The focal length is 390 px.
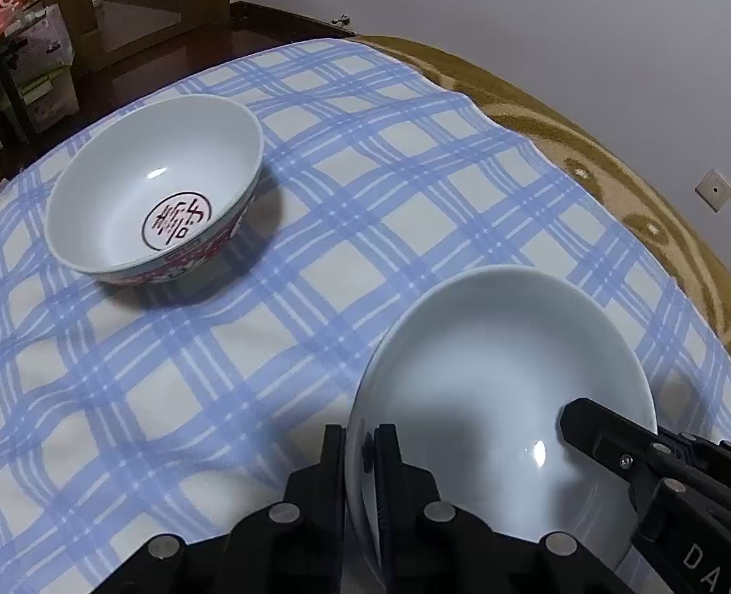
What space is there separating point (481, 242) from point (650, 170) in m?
0.95

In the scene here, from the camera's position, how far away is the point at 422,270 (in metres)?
0.19

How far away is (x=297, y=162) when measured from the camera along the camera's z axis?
8.57 inches

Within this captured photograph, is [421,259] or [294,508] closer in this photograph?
[294,508]

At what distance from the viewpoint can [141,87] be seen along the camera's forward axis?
1.15 meters

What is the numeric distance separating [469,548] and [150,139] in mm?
229

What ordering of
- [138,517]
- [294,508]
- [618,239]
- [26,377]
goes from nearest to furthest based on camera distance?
[294,508]
[138,517]
[26,377]
[618,239]

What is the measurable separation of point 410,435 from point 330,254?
9.4 centimetres

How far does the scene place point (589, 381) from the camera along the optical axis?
0.13m

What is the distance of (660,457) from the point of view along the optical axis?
0.09 meters

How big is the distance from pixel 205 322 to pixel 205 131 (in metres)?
0.10

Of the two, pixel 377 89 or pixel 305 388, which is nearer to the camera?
pixel 305 388

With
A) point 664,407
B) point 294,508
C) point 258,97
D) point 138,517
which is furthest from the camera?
point 258,97

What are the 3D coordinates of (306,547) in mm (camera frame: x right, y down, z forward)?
(-12, 50, 66)

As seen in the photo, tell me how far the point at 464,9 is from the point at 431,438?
1.21m

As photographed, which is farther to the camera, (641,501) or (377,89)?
(377,89)

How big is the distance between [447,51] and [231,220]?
119.5cm

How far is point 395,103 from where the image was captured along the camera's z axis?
0.26 metres

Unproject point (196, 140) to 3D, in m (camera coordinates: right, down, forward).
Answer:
(-0.091, -0.087, 0.187)

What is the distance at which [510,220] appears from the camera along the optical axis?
210mm

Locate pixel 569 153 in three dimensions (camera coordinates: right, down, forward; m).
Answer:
(0.172, -0.126, 0.285)

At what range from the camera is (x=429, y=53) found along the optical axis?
385mm

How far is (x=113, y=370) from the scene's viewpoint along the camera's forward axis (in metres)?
0.15
